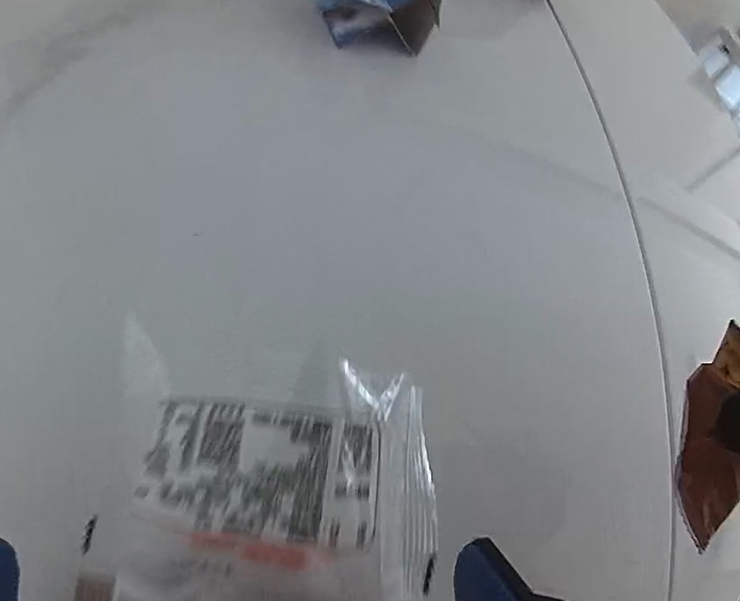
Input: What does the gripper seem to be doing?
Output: It seems to be picking up or putting down a clear plastic packet.
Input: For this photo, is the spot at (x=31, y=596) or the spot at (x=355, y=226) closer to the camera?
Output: The spot at (x=31, y=596).
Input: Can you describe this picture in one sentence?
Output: A clear plastic packet with a printed white label lies on a pale, smooth surface between dark blue gripper tips, with a shiny blue item at the top and a brown packet at the right edge.
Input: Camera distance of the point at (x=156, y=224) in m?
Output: 0.173 metres.
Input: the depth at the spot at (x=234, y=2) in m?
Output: Approximately 0.239 metres.
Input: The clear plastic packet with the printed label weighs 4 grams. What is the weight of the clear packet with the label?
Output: 4 grams
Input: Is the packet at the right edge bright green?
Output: No, it's brown.
